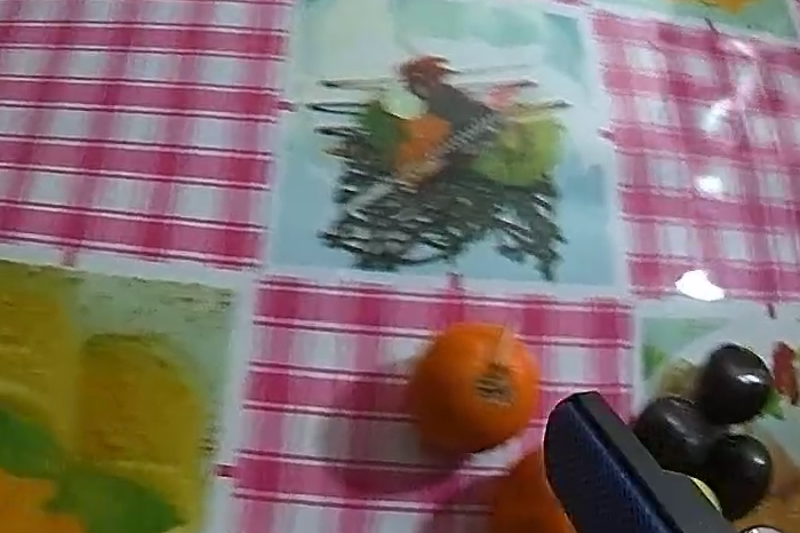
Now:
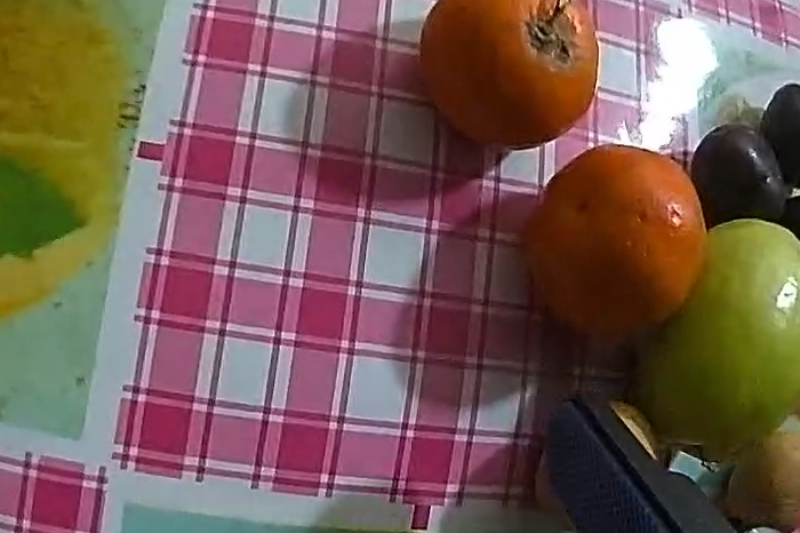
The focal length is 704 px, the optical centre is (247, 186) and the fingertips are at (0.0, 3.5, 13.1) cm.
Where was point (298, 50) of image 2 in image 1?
[324, 391]
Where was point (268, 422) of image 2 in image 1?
out of view
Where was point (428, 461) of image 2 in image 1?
out of view
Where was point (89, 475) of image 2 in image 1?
out of view
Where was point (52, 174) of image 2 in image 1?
[158, 489]
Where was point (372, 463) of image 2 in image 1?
out of view
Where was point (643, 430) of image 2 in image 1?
out of view
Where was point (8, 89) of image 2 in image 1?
[122, 429]
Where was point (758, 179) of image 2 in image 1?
[680, 440]
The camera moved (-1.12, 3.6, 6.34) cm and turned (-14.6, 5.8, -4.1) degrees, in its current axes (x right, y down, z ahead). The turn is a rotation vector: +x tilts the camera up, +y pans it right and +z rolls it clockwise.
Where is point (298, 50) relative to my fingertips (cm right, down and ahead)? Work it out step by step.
In image 1: (324, 391)
Lens distortion: small
With the camera's turn undone = (324, 391) rotated by (14.6, -5.8, 4.1) degrees = (243, 208)
Parallax in y = 208 - 50 = 158 px
Pixels from centre = 208 - 186 = 22 px
Depth = (focal length * move down - pixels from centre * move ahead) / parallax = (704 * 3.6 - 22 * 6.34) / 158 = (2534.4 - 139.48) / 158 = 2394.92 / 158 = 15.2 cm
Right of the camera = (x - centre x) * depth / focal length = (298 - 247) * 15.2 / 704 = 1.1 cm
Down from the camera = (y - centre y) * depth / focal length = (50 - 186) * 15.2 / 704 = -2.9 cm
Offset = (right, down, depth) - fingertips = (1.1, -2.9, 15.2) - (0.0, 3.5, 13.1) = (1.1, -6.4, 2.1) cm
Would closing now pinch that exact spot? no
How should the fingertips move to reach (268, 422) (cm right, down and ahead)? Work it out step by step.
In image 1: out of view, so can't triangulate
Depth by eye ~ 12.5 cm
Right of the camera ~ 0.4 cm
Down from the camera ~ 4.4 cm
Offset = (right, down, depth) - fingertips = (0.4, 4.4, 12.5) - (0.0, 3.5, 13.1) = (0.4, 0.9, -0.6) cm
Would closing now pinch that exact spot? yes
